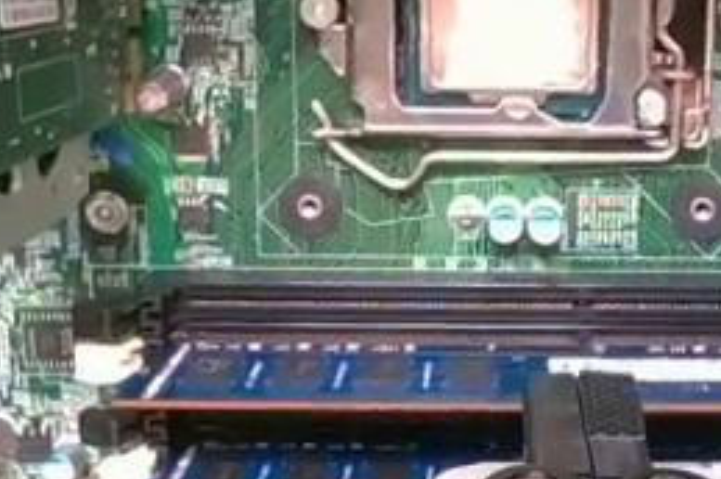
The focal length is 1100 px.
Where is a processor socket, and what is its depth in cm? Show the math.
Position in the image: (530, 18)
Opposite edges: (319, 36), (711, 26)
Apparent size = √((711 − 319)² + (36 − 26)²) = 392 px
Physical size ≈ 7.3 cm
Distance = focal length × physical size ÷ apparent size = 1100 × 7.3 ÷ 392 = 20.5 cm
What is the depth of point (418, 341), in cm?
20.6
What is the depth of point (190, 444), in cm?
19.3
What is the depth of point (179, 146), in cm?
20.9
